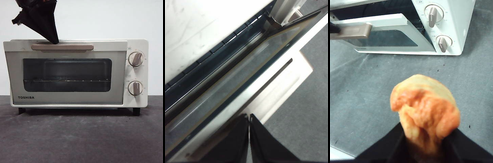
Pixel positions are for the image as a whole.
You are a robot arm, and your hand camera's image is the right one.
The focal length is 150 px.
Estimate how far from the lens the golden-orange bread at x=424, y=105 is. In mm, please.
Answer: Roughly 80 mm
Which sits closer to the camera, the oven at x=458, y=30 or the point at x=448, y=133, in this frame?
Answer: The point at x=448, y=133
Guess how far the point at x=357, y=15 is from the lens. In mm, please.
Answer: Roughly 496 mm
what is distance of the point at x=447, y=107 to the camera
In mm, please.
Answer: Roughly 81 mm
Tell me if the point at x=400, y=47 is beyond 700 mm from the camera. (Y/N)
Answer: N
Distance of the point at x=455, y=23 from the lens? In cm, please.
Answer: Roughly 29.3 cm
